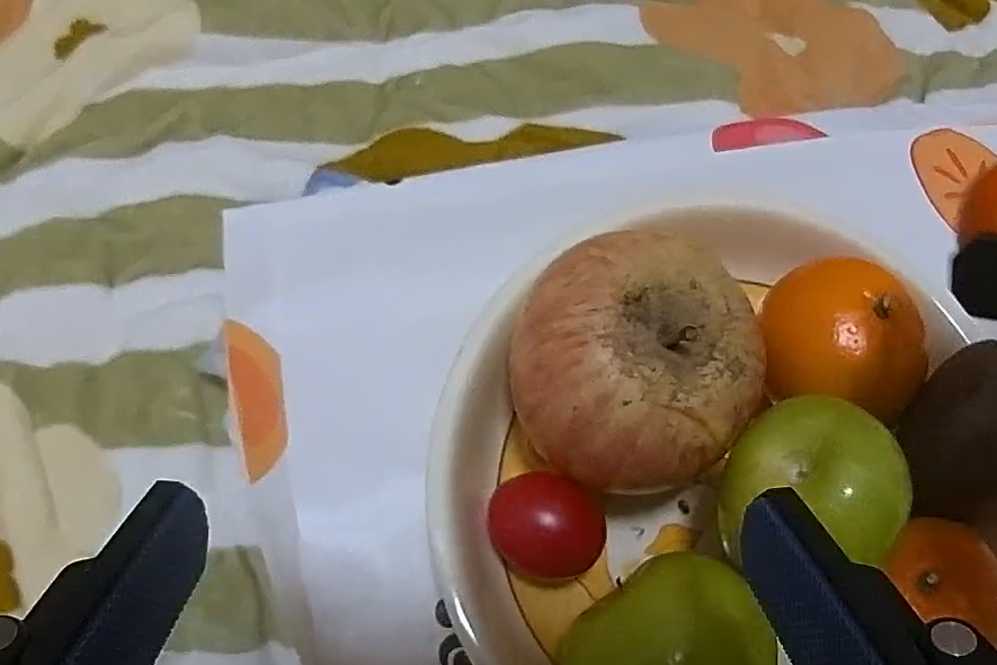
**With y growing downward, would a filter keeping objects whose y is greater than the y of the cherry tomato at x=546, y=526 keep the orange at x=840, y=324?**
no

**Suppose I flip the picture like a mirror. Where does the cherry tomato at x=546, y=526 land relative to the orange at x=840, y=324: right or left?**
right

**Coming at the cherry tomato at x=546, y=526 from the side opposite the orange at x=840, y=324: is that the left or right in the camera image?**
left

